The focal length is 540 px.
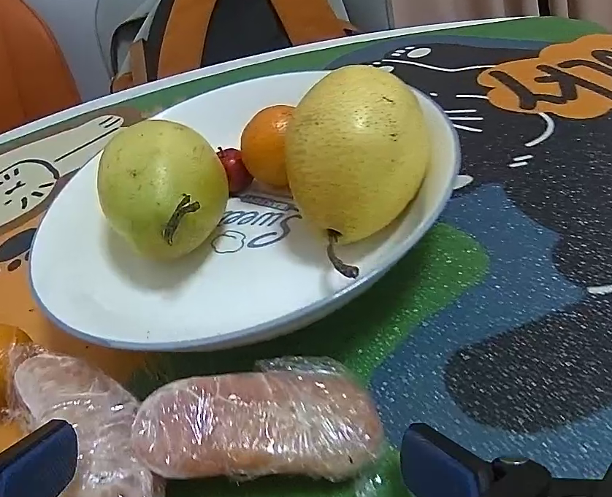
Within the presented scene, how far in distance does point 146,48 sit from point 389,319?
25.29 inches

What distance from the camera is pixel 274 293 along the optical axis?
23.0 cm

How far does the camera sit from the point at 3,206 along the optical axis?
38.6 cm

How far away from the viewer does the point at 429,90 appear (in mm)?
349

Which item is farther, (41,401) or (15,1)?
(15,1)

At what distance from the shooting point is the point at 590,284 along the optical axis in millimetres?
200

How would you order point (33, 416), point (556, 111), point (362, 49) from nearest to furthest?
point (33, 416), point (556, 111), point (362, 49)

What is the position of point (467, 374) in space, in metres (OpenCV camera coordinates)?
(0.058, 0.044, 0.185)

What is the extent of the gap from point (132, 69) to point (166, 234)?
22.14 inches

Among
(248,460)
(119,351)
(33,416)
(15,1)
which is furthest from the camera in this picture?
(15,1)

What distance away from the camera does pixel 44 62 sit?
3.053ft

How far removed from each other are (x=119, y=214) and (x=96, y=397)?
0.291ft

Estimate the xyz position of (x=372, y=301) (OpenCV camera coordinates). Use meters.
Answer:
(0.027, 0.021, 0.222)

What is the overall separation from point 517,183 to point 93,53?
1.034 m

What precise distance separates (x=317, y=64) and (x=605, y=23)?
1413 millimetres

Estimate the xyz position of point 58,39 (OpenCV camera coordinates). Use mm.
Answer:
(-511, -460, 1017)

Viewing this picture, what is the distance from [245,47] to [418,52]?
33.3 centimetres

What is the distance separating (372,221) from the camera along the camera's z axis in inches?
8.55

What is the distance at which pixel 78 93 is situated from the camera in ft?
3.228

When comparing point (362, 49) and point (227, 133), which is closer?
point (227, 133)

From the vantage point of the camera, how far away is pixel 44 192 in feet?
1.256

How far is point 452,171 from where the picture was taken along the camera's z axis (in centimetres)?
20.7

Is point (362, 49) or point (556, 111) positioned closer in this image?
point (556, 111)
